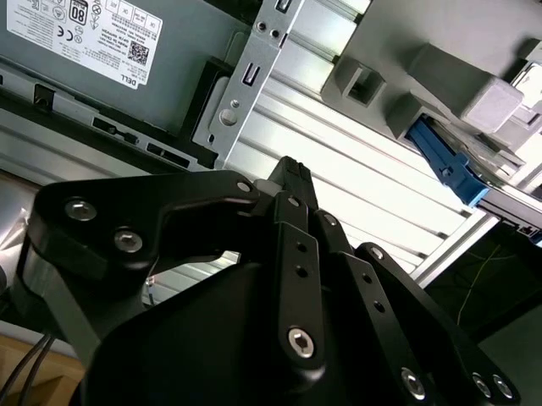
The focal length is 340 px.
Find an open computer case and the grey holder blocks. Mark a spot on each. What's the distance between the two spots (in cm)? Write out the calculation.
Open computer case: pixel (246, 80), depth ≈ 17.4 cm
Grey holder blocks: pixel (488, 96), depth ≈ 19.5 cm
Offset across the image ≈ 14.1 cm
Depth offset = 19.5 − 17.4 = 2.1 cm
Straight-line distance = √(offset across the image² + depth offset²) = √(14.1² + 2.1²) = 14.3 cm
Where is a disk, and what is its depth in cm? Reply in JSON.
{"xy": [447, 166], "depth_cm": 24.4}
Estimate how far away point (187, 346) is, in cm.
6.2
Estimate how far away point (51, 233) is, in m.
0.067
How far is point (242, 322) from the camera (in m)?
0.072
